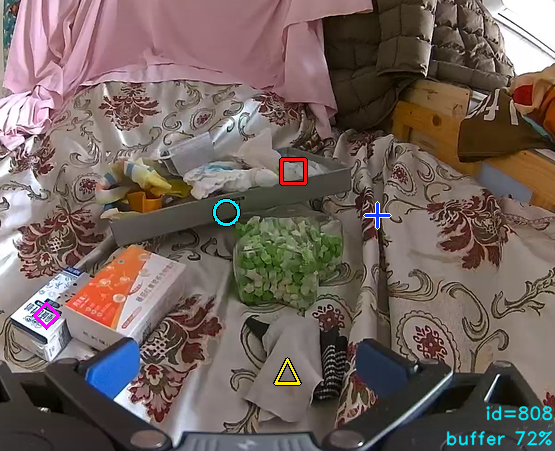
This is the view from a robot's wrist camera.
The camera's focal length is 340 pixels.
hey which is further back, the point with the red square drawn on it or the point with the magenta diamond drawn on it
It's the point with the red square drawn on it.

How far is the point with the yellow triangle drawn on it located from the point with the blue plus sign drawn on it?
I get 0.324 metres.

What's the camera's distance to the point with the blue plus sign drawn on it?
Roughly 0.514 metres.

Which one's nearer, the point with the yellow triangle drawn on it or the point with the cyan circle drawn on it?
I'd say the point with the yellow triangle drawn on it.

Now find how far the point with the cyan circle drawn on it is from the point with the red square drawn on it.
That's roughly 0.129 metres.

